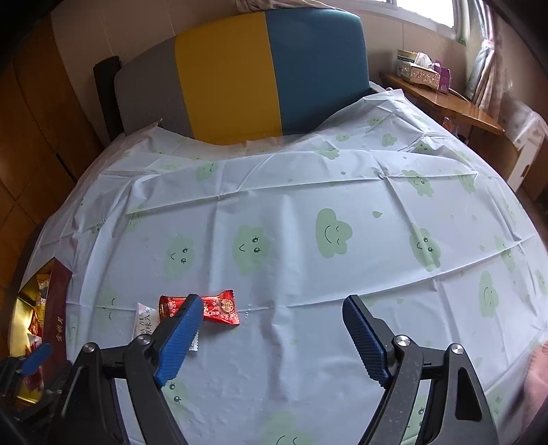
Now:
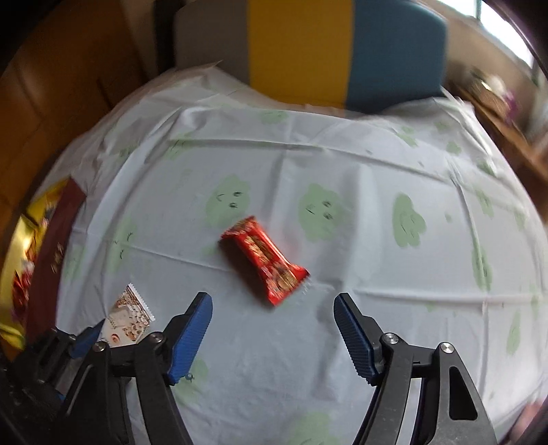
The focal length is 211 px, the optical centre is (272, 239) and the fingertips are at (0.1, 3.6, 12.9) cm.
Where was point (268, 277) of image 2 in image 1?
[218, 310]
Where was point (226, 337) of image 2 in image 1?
[195, 364]
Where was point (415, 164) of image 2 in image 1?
[338, 175]
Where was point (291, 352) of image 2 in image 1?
[246, 366]
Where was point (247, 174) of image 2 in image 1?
[190, 231]
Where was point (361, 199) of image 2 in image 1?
[284, 226]
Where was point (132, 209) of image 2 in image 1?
[110, 279]
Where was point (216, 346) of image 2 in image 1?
[190, 372]
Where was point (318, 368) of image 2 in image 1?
[270, 375]
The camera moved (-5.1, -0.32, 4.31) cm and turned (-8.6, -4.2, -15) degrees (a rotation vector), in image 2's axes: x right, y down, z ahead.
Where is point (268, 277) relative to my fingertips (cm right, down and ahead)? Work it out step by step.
In image 1: (218, 310)
Lens distortion: too large to triangulate
Depth ≈ 15.9 cm
Right of the camera = (x - centre x) × depth / focal length = (268 - 272) × 15.9 / 211 = -0.3 cm
Down from the camera = (y - centre y) × depth / focal length = (277 - 239) × 15.9 / 211 = 2.9 cm
From the fingertips = (right, down, depth) - fingertips = (-0.3, 2.9, 15.9) - (0.1, 3.6, 12.9) = (-0.4, -0.7, 3.0) cm
If I closed now, would that point be between the fingertips? no
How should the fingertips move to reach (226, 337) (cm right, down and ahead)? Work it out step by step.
In image 1: (195, 364)
Lens distortion: too large to triangulate
Depth ≈ 14.8 cm
Right of the camera ≈ -3.5 cm
Down from the camera ≈ 7.6 cm
From the fingertips = (right, down, depth) - fingertips = (-3.5, 7.6, 14.8) - (0.1, 3.6, 12.9) = (-3.6, 4.0, 1.9) cm
If I closed now, would that point be between the fingertips? no
